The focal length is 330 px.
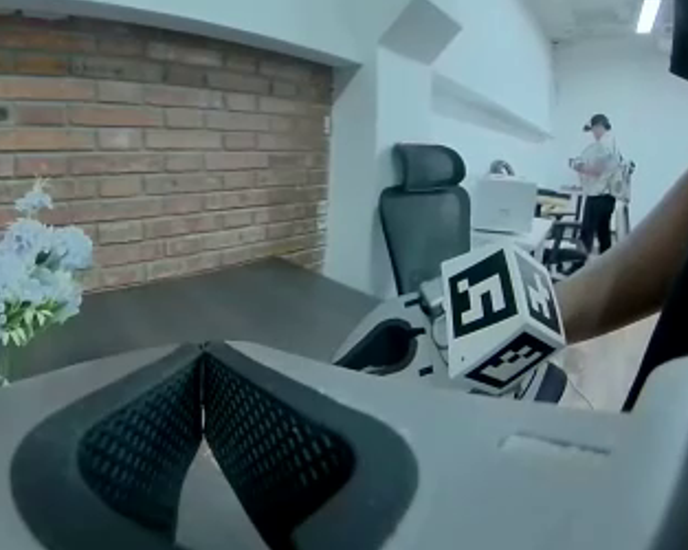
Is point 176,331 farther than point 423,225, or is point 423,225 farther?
point 423,225

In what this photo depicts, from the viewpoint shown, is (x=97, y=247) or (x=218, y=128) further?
(x=218, y=128)

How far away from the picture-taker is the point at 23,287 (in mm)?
188

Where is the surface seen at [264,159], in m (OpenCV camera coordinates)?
(-0.230, -0.351, 0.968)

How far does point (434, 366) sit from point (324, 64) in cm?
111.6

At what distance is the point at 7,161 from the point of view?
0.414m

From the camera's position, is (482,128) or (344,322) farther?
(482,128)

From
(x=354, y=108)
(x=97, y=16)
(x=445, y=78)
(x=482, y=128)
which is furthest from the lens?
(x=482, y=128)

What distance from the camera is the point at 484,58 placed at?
190.1 centimetres

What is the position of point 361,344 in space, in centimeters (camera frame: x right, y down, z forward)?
(1.8, 6.6, 34.4)

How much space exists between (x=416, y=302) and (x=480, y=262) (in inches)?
3.27

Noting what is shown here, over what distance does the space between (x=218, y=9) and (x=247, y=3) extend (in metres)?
0.094

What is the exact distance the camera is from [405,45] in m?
1.052

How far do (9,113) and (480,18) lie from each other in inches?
97.91

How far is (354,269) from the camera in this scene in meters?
1.276

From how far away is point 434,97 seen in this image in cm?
164.2

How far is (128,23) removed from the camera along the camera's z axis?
50.0 centimetres

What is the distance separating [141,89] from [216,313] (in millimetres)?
571

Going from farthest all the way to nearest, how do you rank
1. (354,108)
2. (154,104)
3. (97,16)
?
(354,108)
(154,104)
(97,16)

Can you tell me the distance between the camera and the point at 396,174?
121.2 centimetres

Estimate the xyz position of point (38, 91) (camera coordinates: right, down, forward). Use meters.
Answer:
(-0.610, -0.354, 0.408)

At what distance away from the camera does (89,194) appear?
586 millimetres

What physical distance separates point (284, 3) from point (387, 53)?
1.456 ft
